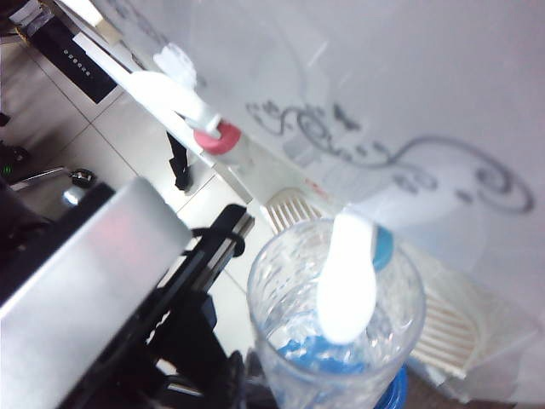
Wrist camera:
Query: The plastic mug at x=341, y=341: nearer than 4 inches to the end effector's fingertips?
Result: Yep.
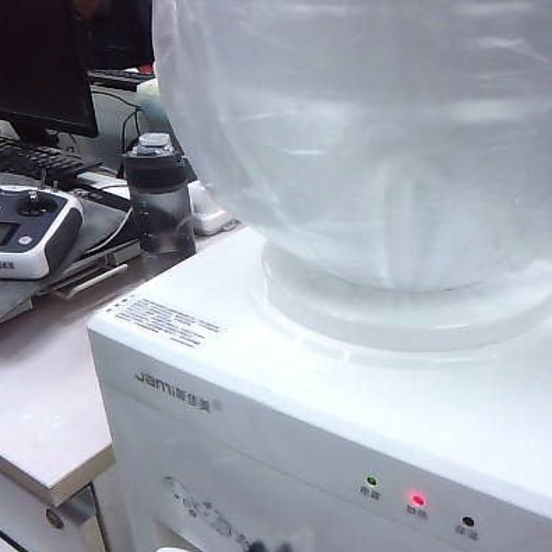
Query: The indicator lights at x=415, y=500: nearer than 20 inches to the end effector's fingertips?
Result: Yep.
